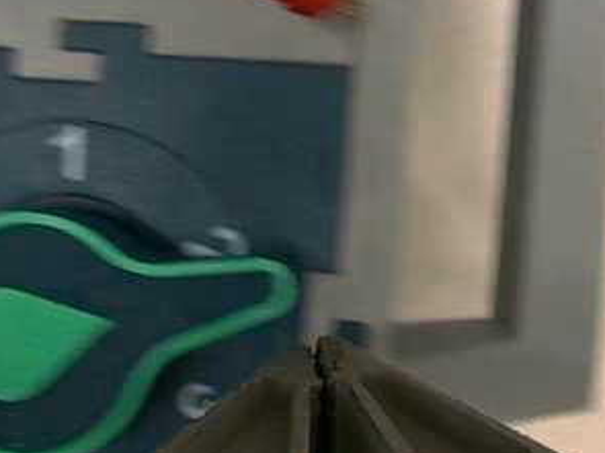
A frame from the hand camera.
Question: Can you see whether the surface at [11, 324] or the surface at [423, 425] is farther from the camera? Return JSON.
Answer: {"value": "surface at [11, 324]"}

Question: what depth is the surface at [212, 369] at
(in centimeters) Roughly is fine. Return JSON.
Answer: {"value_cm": 16}

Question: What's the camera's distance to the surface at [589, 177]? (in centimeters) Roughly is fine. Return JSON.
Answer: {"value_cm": 16}

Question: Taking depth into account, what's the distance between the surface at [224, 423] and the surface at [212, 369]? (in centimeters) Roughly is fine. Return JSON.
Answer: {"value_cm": 6}

